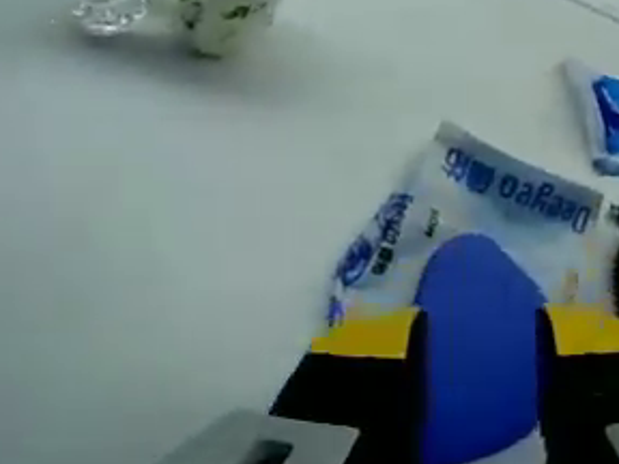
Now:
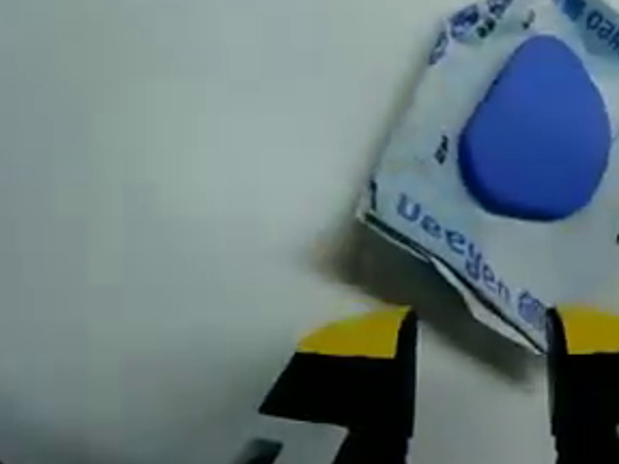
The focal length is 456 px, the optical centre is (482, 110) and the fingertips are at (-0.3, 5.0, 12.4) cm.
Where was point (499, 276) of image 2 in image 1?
out of view
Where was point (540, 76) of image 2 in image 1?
[462, 290]
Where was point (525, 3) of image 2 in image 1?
[422, 203]
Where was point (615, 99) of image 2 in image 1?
[552, 271]
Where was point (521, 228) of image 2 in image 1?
out of view
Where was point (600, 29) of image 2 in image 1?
[518, 194]
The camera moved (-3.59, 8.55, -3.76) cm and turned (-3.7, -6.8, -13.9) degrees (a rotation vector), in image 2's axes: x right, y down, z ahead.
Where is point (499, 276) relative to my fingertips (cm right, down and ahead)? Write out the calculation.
Match in image 1: out of view, so can't triangulate
Estimated depth ~ 16.5 cm
Right of the camera ~ 0.7 cm
Down from the camera ~ 6.3 cm
From the fingertips = (right, down, depth) - fingertips = (0.7, 6.3, 16.5) - (-0.3, 5.0, 12.4) = (1.0, 1.3, 4.1) cm
Would the fingertips close on that exact spot? no
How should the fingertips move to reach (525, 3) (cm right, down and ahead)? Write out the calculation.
Match in image 1: (422, 203)
Lens distortion: small
With the camera's turn undone = (422, 203) rotated by (3.7, 6.8, 13.9) degrees = (460, 162)
Disparity in y = 162 - 3 = 159 px
Pixels from centre = 162 - 110 = 52 px
Depth = (focal length * move down - pixels from centre * move ahead) / disparity = (456 * 8.55 - 52 * (-3.76)) / 159 = (3898.8 - (-195.52)) / 159 = 4094.32 / 159 = 25.8 cm
Right of the camera ~ 2.5 cm
Down from the camera ~ -6.2 cm
From the fingertips = (right, down, depth) - fingertips = (2.5, -6.2, 25.8) - (-0.3, 5.0, 12.4) = (2.8, -11.2, 13.4) cm
Would the fingertips close on that exact spot? no
